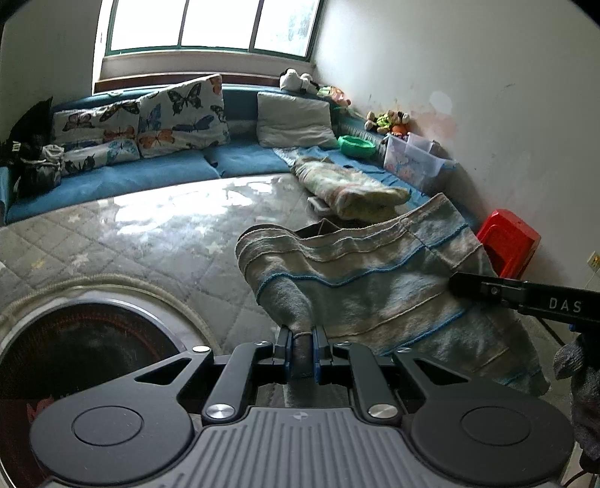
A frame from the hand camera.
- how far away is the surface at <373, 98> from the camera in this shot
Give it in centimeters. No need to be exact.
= 190
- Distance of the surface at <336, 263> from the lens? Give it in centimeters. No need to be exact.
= 20
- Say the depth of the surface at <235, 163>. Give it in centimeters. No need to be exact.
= 138
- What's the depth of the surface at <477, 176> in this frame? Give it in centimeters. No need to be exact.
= 140
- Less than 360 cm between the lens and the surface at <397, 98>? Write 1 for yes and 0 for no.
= 1
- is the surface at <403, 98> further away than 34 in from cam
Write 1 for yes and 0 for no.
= 1
